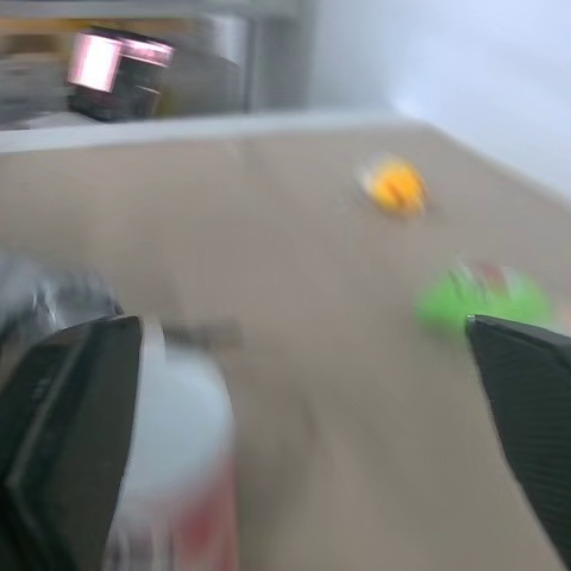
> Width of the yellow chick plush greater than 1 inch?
Yes.
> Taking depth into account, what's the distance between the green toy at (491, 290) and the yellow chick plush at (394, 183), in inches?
9.2
